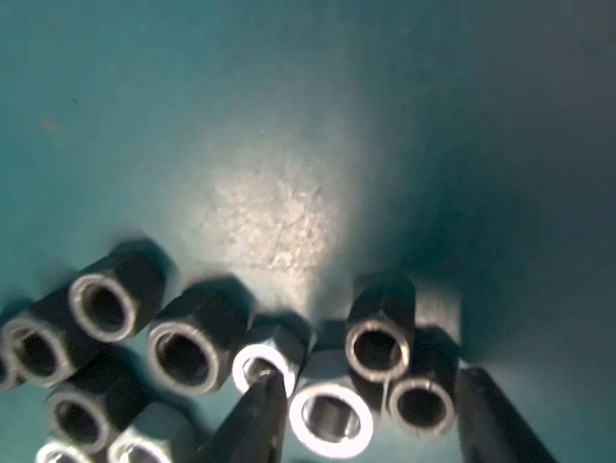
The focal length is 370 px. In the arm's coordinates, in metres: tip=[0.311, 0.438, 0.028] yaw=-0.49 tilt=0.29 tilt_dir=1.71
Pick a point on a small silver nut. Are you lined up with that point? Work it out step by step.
Small silver nut: at (244, 364)
Going straight down, the gripper lands at: (380, 401)
Offset right in the picture ~ -0.039 m
Offset up in the picture ~ 0.003 m
Picture right, in the arm's axes = (cos(yaw), sin(yaw)) = (cos(-0.49), sin(-0.49)) = (0.882, -0.471)
Picture up, in the arm's axes = (-sin(yaw), cos(yaw)) = (0.471, 0.882)
Move = offset right * picture right + offset up * picture up = -0.039 * (0.882, -0.471) + 0.003 * (0.471, 0.882) = (-0.033, 0.021) m
New position = tip + move = (0.311, 0.438) + (-0.033, 0.021) = (0.278, 0.459) m
Distance to move = sqrt((-0.033)**2 + 0.021**2) = 0.039 m
Lined up (within 0.02 m)? 0.039 >= 0.02, so no
